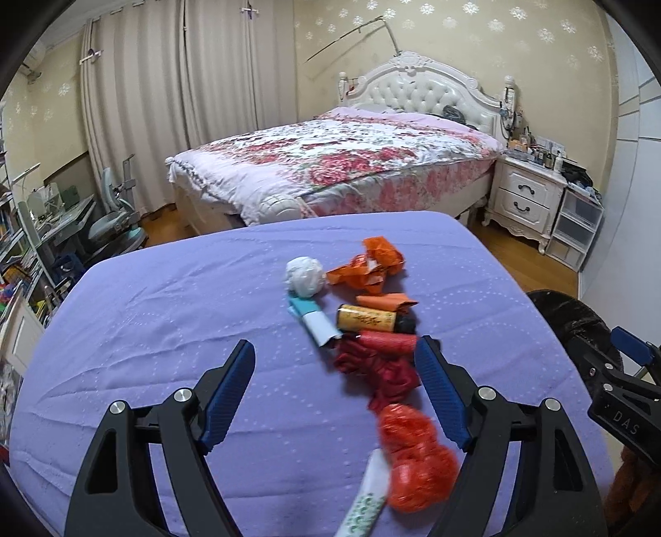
Guess how far the white paper ball @ (306, 277) is from the lens. Round it. Reply in plain English. Answer: I'd say 0.25 m.
Is the orange-red plastic bag @ (417, 459) nearer the camera than the yellow roll @ (368, 318), or is it the reverse? Reply in plain English. Answer: It looks like the orange-red plastic bag is nearer.
From where the camera stands, is the floral bed @ (339, 161) or the purple-covered table @ (165, 314) closer? Reply in plain English. Answer: The closer one is the purple-covered table.
Give your best guess for how wide the white paper ball @ (306, 277) is. Round it. Reply in plain English. Answer: My estimate is 0.04 m.
Can you measure the white nightstand @ (525, 194) to the red roll @ (388, 343)? Round it. Reply in plain English. Answer: I get 1.72 m.
Need depth of the white nightstand @ (525, 194) from the camera. Round it. Reply in plain English. Answer: I'd say 1.25 m.
